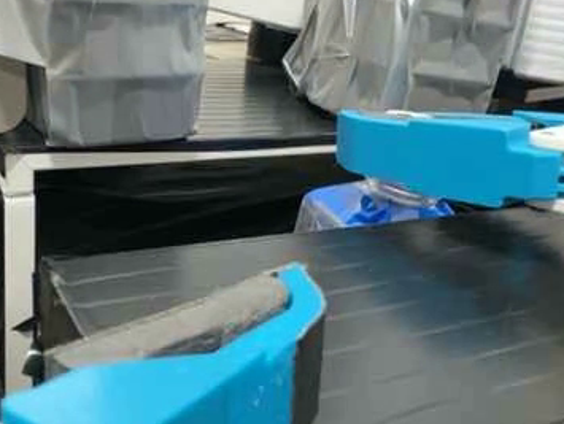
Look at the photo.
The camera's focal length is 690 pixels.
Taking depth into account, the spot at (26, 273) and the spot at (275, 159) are 160 millimeters apart.
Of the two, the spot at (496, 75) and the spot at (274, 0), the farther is the spot at (274, 0).
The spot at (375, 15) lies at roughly 429 millimeters from the camera.
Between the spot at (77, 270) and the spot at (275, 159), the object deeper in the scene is the spot at (275, 159).
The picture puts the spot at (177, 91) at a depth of 360 millimeters.
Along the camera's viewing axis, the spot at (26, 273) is 360 millimeters out.
